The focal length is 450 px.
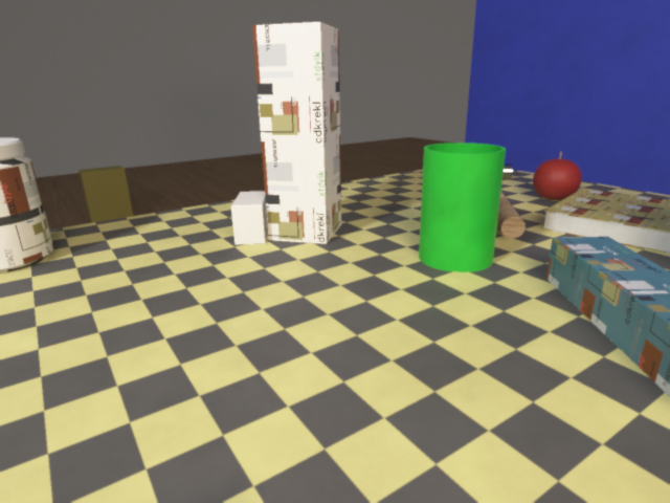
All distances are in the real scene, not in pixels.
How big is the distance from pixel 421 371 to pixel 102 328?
9.03 inches

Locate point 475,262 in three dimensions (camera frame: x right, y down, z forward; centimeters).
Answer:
(12.8, 1.0, 40.8)

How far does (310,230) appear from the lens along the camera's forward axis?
485mm

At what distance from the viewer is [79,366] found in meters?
0.283

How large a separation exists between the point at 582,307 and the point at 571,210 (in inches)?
8.62

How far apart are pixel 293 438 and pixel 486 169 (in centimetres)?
26.9

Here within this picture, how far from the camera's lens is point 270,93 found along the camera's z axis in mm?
444

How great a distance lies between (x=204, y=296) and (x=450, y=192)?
0.227 meters

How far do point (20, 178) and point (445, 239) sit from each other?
398 mm

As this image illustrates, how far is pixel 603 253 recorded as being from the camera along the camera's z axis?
0.342 meters

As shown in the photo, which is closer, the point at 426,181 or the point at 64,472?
the point at 64,472

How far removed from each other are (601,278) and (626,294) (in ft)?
0.093

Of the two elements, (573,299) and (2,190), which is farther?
(2,190)

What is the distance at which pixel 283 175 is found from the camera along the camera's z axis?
47.1 cm

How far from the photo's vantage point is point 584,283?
32.9cm

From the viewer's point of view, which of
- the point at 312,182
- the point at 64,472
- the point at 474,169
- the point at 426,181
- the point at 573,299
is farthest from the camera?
the point at 312,182

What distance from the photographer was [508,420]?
0.759ft

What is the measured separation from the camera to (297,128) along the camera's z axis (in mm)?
449

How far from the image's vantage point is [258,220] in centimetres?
48.2

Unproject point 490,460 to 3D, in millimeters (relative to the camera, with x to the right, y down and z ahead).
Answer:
(72, 97, 207)

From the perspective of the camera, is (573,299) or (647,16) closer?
(573,299)

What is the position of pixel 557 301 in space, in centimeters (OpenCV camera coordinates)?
(17.5, 3.9, 35.3)

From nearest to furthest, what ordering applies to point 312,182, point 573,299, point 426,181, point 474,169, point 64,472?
point 64,472 → point 573,299 → point 474,169 → point 426,181 → point 312,182
